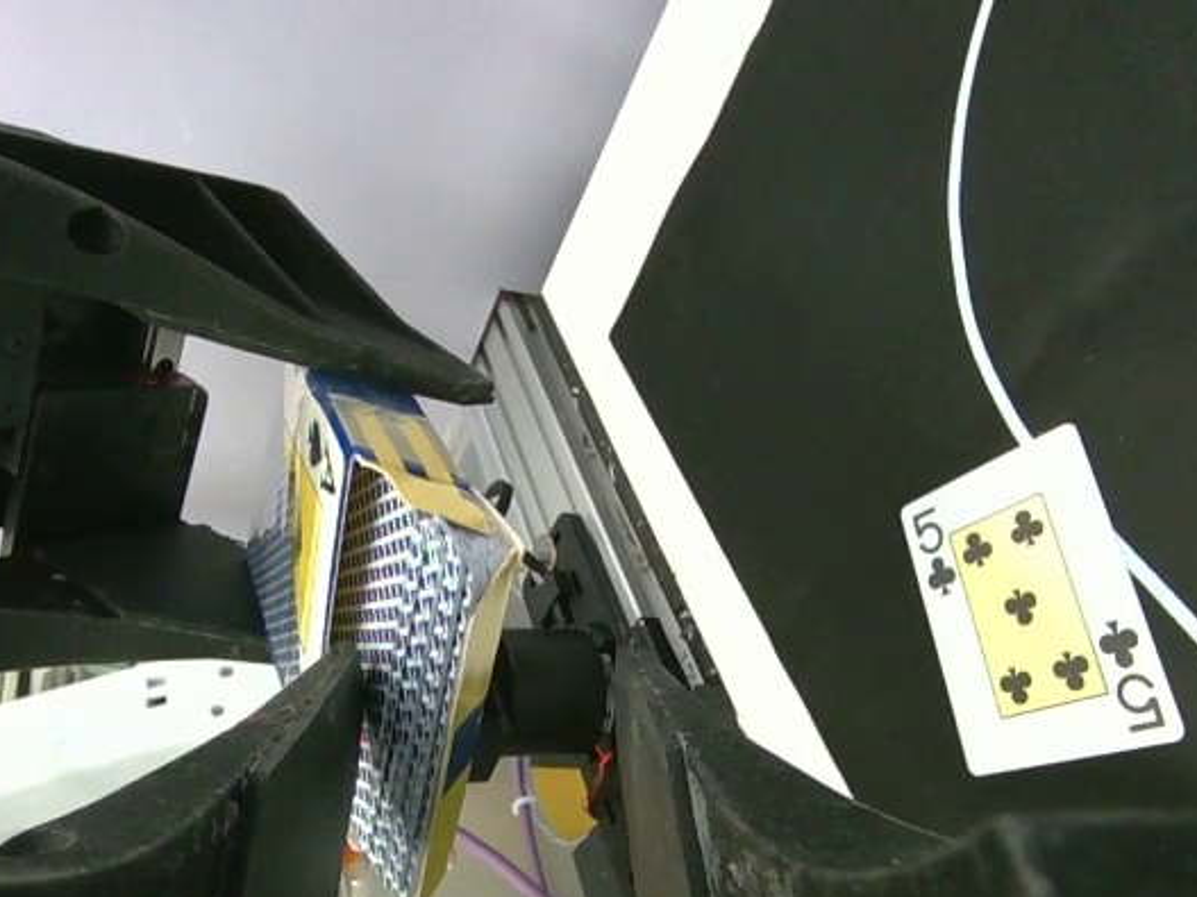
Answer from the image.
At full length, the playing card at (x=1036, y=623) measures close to 86 mm.
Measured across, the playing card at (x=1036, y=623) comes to 61 mm.
